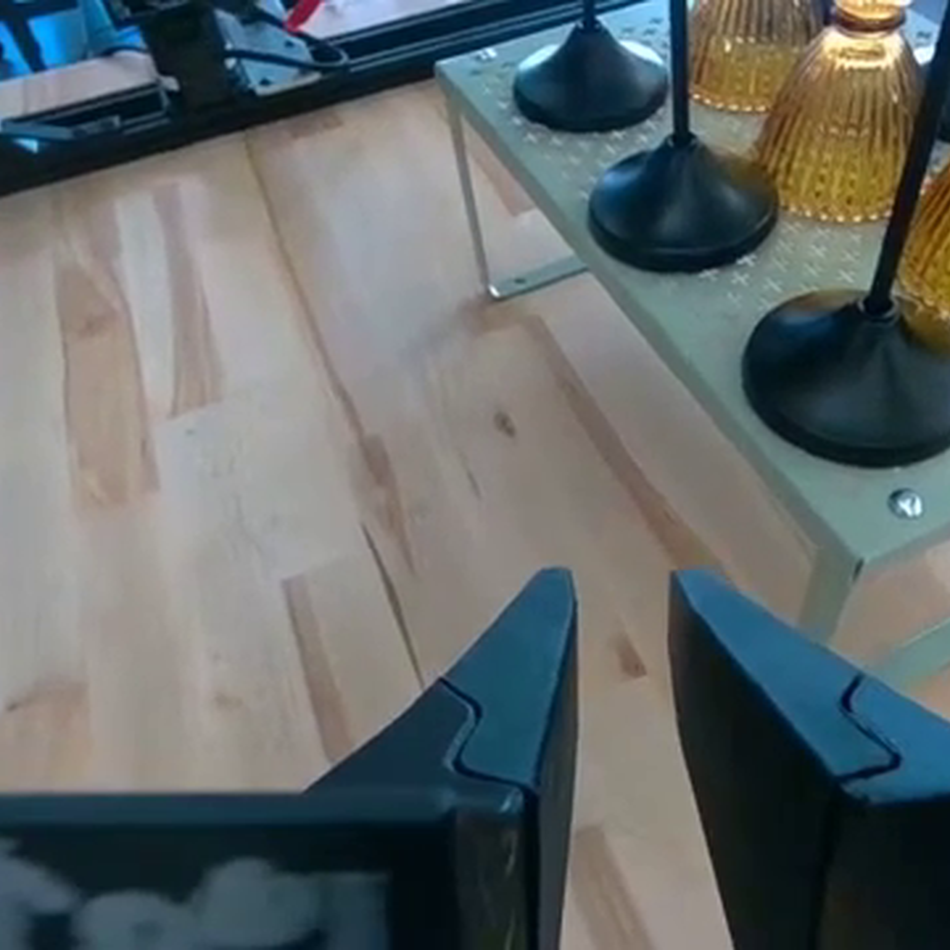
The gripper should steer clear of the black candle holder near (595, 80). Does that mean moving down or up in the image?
Down
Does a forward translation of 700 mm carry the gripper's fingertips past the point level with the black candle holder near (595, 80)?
Yes
